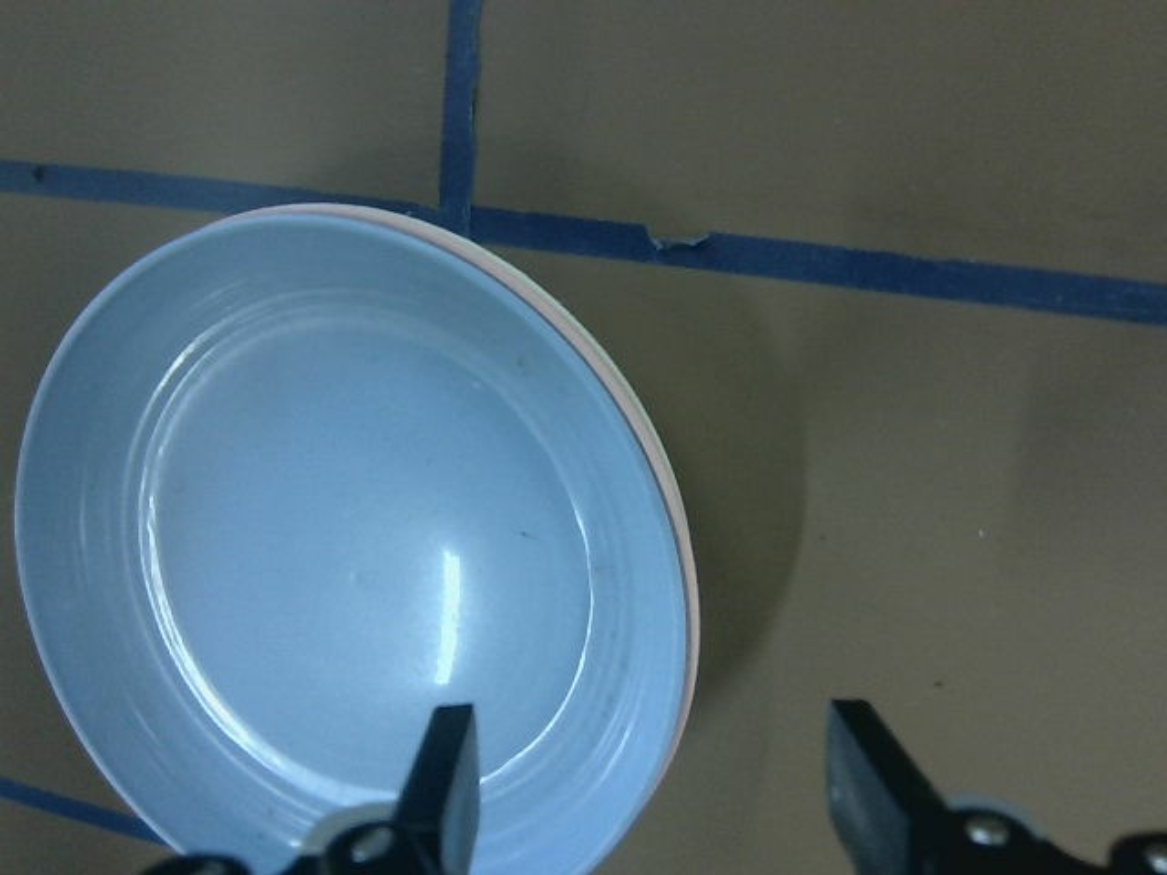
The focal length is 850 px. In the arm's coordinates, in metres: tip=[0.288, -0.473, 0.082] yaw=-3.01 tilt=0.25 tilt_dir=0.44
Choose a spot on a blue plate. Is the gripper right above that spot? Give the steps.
Blue plate: at (341, 487)
Where the gripper would land: (688, 621)
Gap right in the image: about -0.110 m
Gap up in the image: about 0.025 m
Image right, in the arm's axes = (cos(yaw), sin(yaw)) = (cos(-3.01), sin(-3.01)) = (-0.991, -0.131)
Image up, in the arm's axes = (-sin(yaw), cos(yaw)) = (0.131, -0.991)
Move = gap right * image right + gap up * image up = -0.110 * (-0.991, -0.131) + 0.025 * (0.131, -0.991) = (0.112, -0.010) m
Goal = tip + move = (0.288, -0.473) + (0.112, -0.010) = (0.400, -0.483) m
Distance to move = sqrt(0.112^2 + (-0.010)^2) = 0.112 m
Lined up (within 0.02 m)? 0.112 >= 0.02, so no
